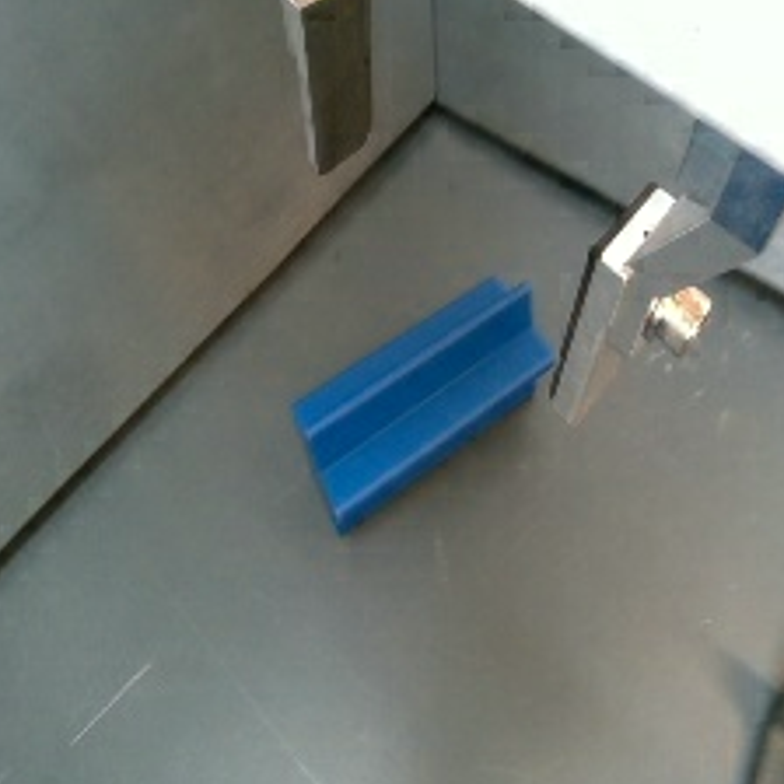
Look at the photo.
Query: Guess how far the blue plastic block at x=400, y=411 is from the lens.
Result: 0.212 m.
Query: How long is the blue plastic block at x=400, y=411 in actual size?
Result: 0.100 m.
